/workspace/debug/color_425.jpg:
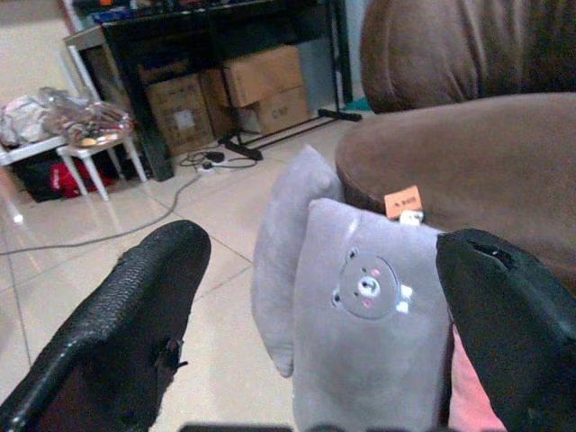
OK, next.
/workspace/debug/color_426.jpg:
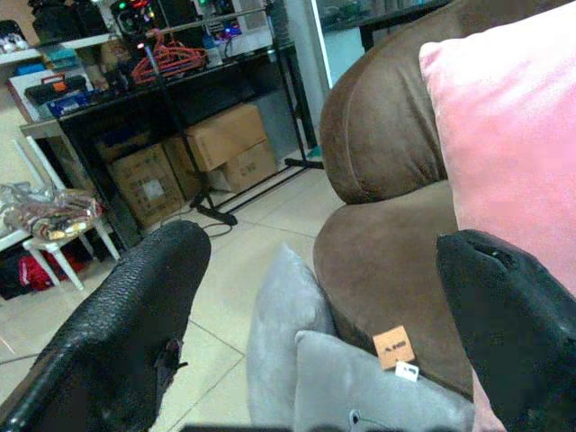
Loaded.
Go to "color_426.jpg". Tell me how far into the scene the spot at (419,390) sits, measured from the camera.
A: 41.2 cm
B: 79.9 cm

A

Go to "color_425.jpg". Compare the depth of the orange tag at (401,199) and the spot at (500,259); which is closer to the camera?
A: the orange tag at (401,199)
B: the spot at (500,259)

B

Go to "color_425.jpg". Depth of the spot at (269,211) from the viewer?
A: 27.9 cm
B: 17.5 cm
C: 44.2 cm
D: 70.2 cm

D

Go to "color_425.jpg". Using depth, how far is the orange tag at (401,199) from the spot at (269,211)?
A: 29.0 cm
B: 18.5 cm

A

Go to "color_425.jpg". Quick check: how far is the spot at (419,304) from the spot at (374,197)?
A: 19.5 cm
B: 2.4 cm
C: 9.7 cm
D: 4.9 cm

A

